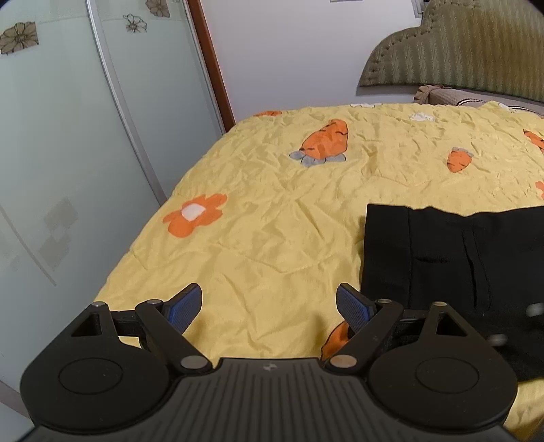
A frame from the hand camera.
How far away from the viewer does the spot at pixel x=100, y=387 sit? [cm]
Approximately 4.1 cm.
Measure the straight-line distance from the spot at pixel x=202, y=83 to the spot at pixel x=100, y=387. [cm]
Approximately 139.2 cm.
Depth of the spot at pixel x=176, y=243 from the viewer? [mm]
Approximately 298 mm.
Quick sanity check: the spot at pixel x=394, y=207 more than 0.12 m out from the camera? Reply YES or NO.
YES.
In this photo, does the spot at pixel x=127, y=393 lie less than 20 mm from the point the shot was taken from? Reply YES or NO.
NO.
